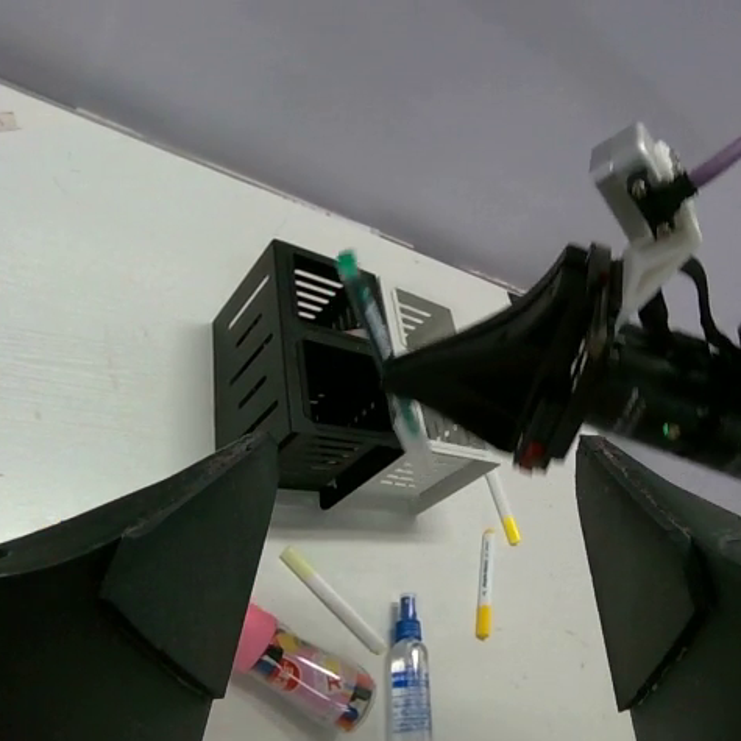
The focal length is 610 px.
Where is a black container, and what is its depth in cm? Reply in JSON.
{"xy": [295, 373], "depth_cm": 46.2}
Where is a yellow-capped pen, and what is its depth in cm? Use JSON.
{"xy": [482, 623], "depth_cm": 62.1}
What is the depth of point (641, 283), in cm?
25.6
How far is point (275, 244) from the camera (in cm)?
52.2
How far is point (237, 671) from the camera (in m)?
0.448
